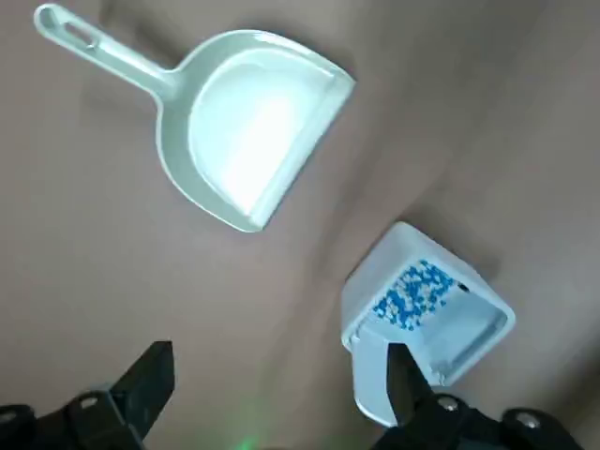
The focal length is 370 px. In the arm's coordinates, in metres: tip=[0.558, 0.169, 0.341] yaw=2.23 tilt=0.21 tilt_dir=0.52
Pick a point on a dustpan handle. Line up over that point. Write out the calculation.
Dustpan handle: at (59, 25)
Going straight down, the gripper lands at: (306, 183)
Offset right in the image ≈ -0.242 m
Offset up in the image ≈ 0.175 m
Image right, in the arm's axes = (cos(yaw), sin(yaw)) = (cos(2.23), sin(2.23)) = (-0.612, 0.790)
Image up, in the arm's axes = (-sin(yaw), cos(yaw)) = (-0.790, -0.612)
Move = offset right × image right + offset up × image up = -0.242 × (-0.612, 0.790) + 0.175 × (-0.790, -0.612) = (0.010, -0.298) m
Goal = tip + move = (0.558, 0.169) + (0.010, -0.298) = (0.568, -0.129) m
Distance to move = √(0.010² + (-0.298)²) = 0.298 m
Lined up already (within 0.02 m)? 0.298 ≥ 0.02, so no
